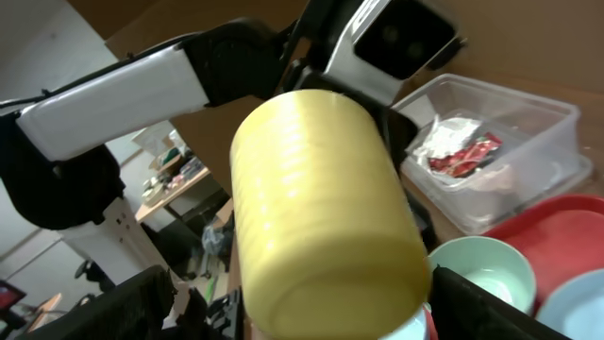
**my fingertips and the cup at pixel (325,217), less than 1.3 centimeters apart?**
No

